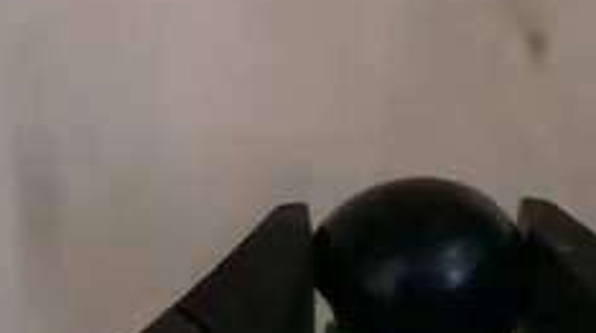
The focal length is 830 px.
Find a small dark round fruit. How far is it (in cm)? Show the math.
Position in the image: (418, 245)
Endpoints: (345, 326), (516, 229)
Size in the image = sqrt((516 - 345)**2 + (326 - 229)**2) = 197 px
Physical size ~ 2.2 cm
Depth = focal length * physical size / size in the image = 830 * 2.2 / 197 = 9.3 cm
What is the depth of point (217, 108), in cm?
14.0
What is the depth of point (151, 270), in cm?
14.0
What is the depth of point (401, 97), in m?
0.140
